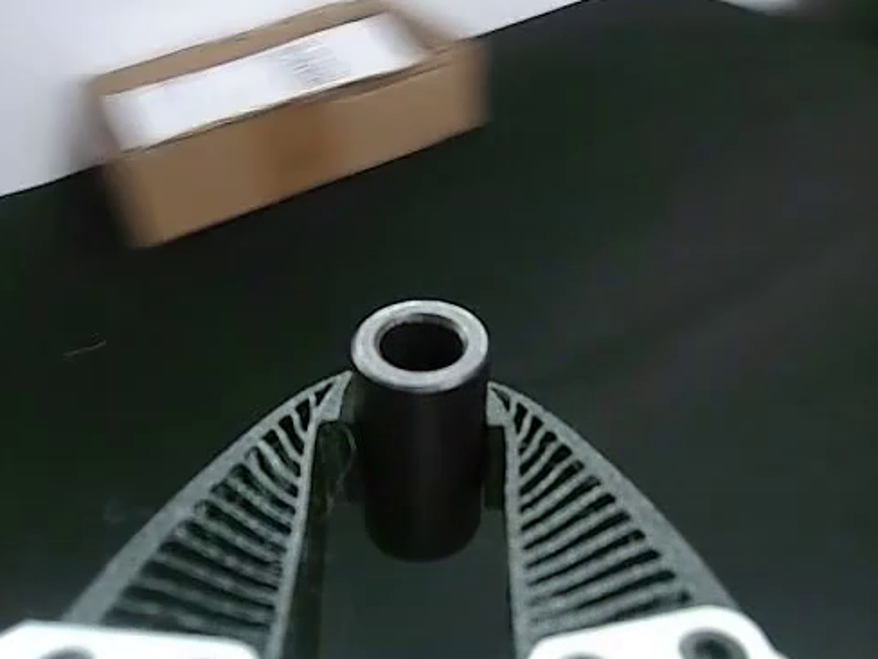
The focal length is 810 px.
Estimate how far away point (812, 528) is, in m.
0.241
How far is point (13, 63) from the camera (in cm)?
43.7
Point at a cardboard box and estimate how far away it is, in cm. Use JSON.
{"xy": [232, 166], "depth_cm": 40.3}
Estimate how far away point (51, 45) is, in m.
0.444
